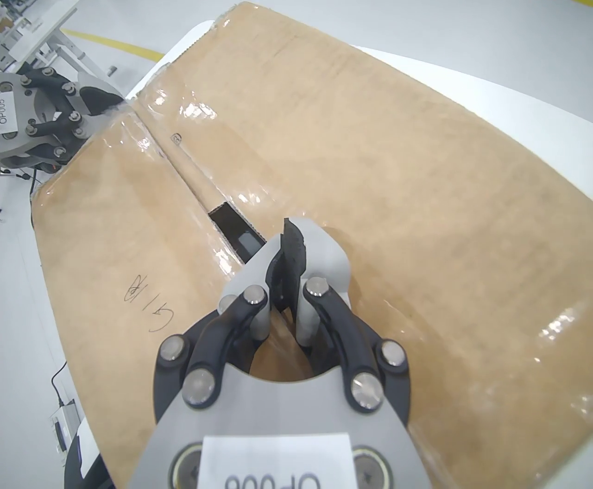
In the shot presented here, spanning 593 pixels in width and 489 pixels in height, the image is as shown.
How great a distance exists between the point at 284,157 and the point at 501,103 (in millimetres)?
321

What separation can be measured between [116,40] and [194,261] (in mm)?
3407

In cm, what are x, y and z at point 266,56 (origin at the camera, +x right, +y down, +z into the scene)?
(-1.4, -13.4, 15.8)

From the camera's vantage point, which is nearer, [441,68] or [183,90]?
[183,90]

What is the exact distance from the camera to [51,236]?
170 mm

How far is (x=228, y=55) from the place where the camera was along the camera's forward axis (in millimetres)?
167

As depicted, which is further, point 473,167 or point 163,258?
point 163,258

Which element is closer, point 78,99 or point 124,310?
point 124,310

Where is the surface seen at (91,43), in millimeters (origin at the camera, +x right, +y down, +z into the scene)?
(-2264, -2292, 2367)

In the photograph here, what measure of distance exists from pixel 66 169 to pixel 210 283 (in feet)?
0.592

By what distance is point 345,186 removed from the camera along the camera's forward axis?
4.99 inches

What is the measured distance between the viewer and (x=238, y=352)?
0.241 feet

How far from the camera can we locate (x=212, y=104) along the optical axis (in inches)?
6.46

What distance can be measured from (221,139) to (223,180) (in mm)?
33

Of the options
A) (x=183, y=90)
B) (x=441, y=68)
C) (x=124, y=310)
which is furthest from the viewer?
(x=441, y=68)

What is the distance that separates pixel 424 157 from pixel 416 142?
10mm

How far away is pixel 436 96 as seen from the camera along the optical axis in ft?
0.398

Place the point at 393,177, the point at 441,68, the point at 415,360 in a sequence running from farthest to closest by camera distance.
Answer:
1. the point at 441,68
2. the point at 393,177
3. the point at 415,360

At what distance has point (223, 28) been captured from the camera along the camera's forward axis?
17.3cm

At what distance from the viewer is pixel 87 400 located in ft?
0.423

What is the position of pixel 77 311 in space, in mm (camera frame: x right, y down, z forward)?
(-146, 52, 151)

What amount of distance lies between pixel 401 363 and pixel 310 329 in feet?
0.109

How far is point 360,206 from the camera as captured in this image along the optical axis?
121 mm
